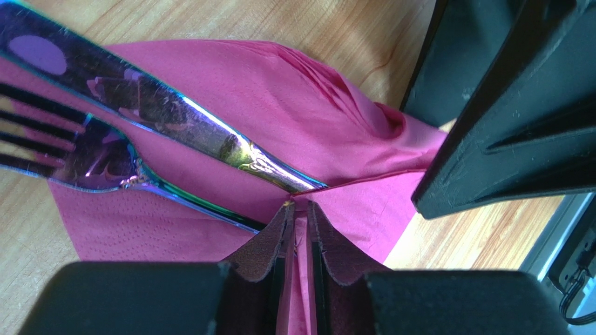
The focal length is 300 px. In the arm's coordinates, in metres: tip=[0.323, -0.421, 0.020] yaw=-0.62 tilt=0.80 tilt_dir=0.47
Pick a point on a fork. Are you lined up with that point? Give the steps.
Fork: at (91, 164)
Going straight down, the gripper lands at: (296, 205)
Gap right in the image ≈ -0.084 m
Gap up in the image ≈ 0.027 m
Image right, in the arm's axes = (cos(yaw), sin(yaw)) = (cos(-0.62), sin(-0.62)) = (0.814, -0.581)
Image up, in the arm's axes = (-sin(yaw), cos(yaw)) = (0.581, 0.814)
Move = gap right * image right + gap up * image up = -0.084 * (0.814, -0.581) + 0.027 * (0.581, 0.814) = (-0.053, 0.071) m
Goal = tip + move = (0.323, -0.421) + (-0.053, 0.071) = (0.270, -0.350) m
Length of the move = sqrt((-0.053)^2 + 0.071^2) = 0.089 m
Lined up (within 0.02 m)? 0.089 >= 0.02, so no
